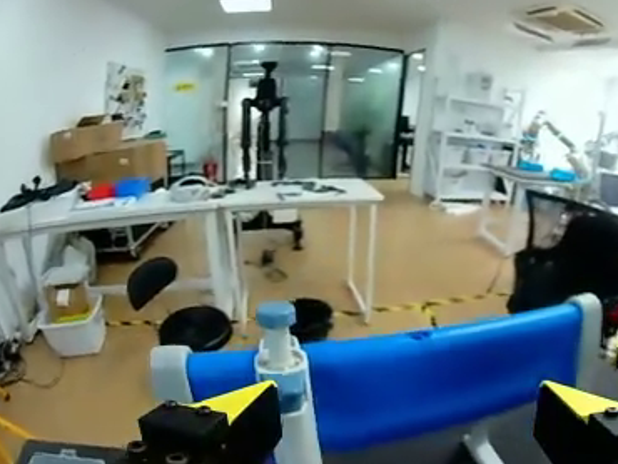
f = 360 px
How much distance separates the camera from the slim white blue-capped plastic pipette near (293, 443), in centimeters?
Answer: From the viewpoint of this photo, the slim white blue-capped plastic pipette near (293, 443) is 14.5 centimeters away.
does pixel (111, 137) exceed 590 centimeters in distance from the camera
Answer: No
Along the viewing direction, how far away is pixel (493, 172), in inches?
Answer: From where the picture was taken, pixel (493, 172) is about 116.2 inches away.
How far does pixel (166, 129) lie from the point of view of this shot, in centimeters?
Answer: In camera coordinates, pixel (166, 129) has a depth of 536.3 centimeters.
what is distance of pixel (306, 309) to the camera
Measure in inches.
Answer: The depth of pixel (306, 309) is 66.7 inches.
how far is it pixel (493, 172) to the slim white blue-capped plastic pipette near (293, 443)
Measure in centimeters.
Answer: The direct distance between pixel (493, 172) and the slim white blue-capped plastic pipette near (293, 443) works out to 335.1 centimeters.
